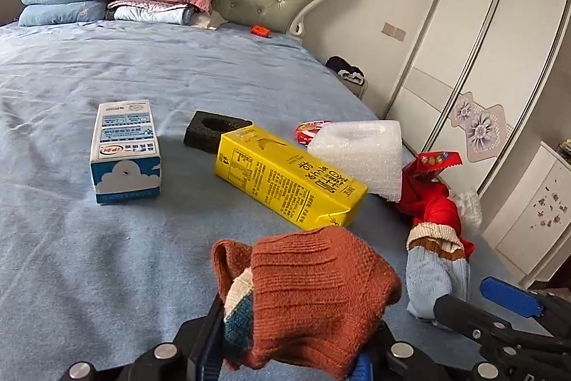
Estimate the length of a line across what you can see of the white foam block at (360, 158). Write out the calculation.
True size ≈ 8.0 cm
Opposite edges: (312, 155), (404, 162)
Size in pixels = √((404 − 312)² + (162 − 155)²) = 92 px
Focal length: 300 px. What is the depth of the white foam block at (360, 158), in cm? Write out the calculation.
Distance from the camera = focal length × true size / size in pixels = 300 × 8.0 / 92 = 26.1 cm
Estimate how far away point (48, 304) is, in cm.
11.8
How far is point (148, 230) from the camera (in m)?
0.183
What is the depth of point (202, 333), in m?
0.086
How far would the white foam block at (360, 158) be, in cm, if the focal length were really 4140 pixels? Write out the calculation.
Distance from the camera = focal length × true size / size in pixels = 4140 × 8.0 / 92 = 360.0 cm
